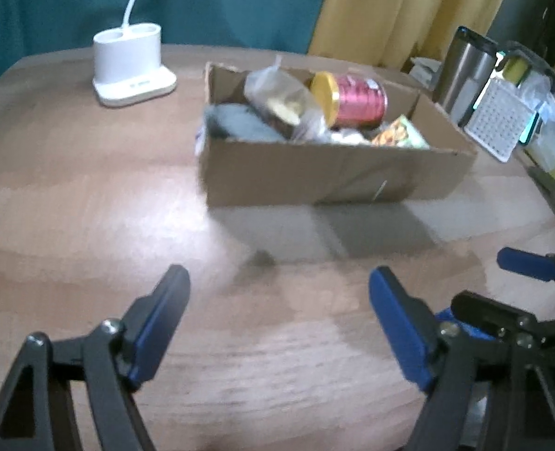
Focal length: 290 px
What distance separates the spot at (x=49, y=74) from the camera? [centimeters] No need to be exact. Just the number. 30
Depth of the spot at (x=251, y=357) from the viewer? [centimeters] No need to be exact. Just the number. 16
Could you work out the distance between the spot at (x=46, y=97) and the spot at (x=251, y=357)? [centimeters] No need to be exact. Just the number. 40
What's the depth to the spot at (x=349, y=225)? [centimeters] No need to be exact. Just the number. 23
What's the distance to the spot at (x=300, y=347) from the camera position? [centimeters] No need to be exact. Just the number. 17
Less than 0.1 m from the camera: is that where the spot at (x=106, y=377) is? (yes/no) yes
